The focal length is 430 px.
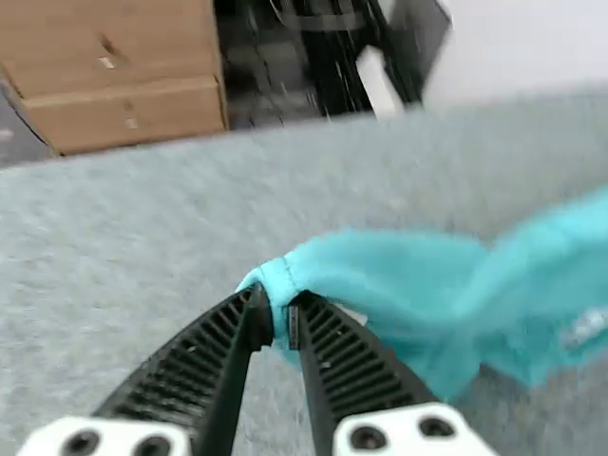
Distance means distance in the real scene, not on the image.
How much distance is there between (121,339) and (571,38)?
778 mm

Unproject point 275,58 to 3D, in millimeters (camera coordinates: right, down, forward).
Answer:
(-66, -596, 1572)

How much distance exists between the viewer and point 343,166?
449mm

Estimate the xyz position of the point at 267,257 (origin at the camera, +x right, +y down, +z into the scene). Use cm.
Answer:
(-2.4, 3.2, 39.6)

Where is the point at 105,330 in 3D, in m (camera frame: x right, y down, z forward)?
(-0.157, 0.090, 0.363)

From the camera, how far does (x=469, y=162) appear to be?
0.450 metres

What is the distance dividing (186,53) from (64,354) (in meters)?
0.877

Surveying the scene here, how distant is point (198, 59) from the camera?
1076 millimetres

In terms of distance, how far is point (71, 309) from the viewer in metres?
0.373

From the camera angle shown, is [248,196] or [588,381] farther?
[248,196]

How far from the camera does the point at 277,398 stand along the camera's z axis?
0.335m

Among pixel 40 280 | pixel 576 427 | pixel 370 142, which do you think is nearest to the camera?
pixel 576 427

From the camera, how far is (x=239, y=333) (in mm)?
106

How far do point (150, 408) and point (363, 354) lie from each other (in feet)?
0.146

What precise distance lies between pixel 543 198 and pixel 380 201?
161 millimetres

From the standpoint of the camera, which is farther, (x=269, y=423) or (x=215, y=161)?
(x=215, y=161)

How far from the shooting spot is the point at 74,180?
1.455 feet

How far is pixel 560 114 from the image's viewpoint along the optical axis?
1.589 feet

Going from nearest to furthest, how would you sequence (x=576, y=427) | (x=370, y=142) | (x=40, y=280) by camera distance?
(x=576, y=427)
(x=40, y=280)
(x=370, y=142)

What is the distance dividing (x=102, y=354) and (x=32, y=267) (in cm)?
11.3

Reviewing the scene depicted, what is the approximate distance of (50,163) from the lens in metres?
0.456

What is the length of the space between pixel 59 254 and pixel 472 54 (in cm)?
87.8

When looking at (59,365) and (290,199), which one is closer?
(59,365)
